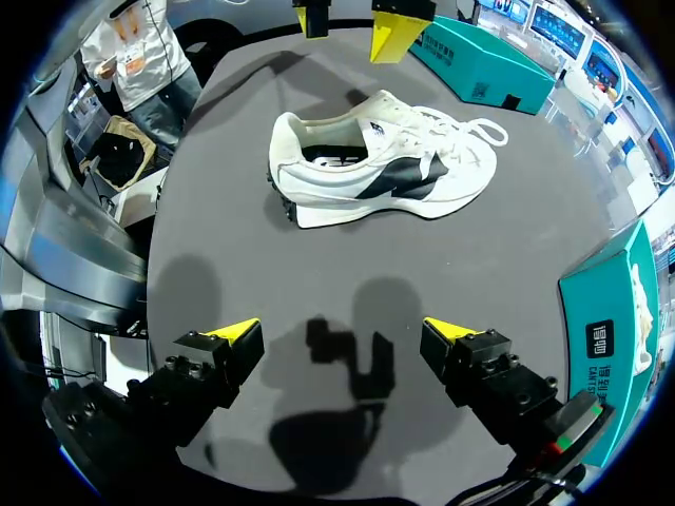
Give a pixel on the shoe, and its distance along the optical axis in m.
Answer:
(380, 169), 0.196 m

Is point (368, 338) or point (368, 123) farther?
point (368, 338)

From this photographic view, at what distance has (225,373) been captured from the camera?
6.5 centimetres

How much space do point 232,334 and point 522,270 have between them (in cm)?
32.8

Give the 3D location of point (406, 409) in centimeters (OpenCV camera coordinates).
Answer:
(6.8, 17.8, 18.2)

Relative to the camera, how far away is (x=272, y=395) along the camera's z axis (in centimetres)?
19.2

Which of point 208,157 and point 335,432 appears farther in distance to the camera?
point 208,157

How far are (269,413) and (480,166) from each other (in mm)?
387

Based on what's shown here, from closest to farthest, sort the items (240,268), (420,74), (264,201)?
(240,268)
(264,201)
(420,74)

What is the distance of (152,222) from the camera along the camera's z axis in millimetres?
544

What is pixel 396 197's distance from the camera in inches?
9.69

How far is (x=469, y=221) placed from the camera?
259 mm

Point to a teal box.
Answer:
(617, 327)

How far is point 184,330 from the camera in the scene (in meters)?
0.216

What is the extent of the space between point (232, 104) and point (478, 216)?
0.511 metres

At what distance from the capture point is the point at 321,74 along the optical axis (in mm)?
404

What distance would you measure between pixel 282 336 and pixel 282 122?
214 mm

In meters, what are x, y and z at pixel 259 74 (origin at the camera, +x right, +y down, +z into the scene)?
(-0.213, -0.434, 0.427)

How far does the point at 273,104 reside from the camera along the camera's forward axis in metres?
0.362
